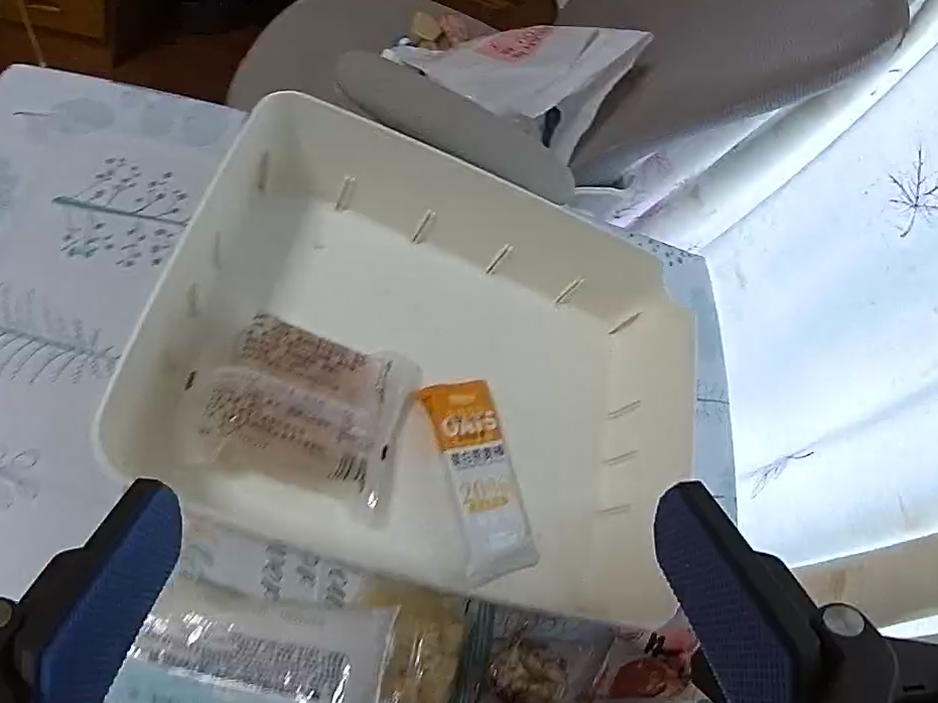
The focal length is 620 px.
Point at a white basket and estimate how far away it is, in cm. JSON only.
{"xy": [333, 224], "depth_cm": 43.5}
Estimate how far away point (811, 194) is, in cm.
43.6
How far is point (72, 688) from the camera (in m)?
0.07
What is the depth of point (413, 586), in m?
0.33
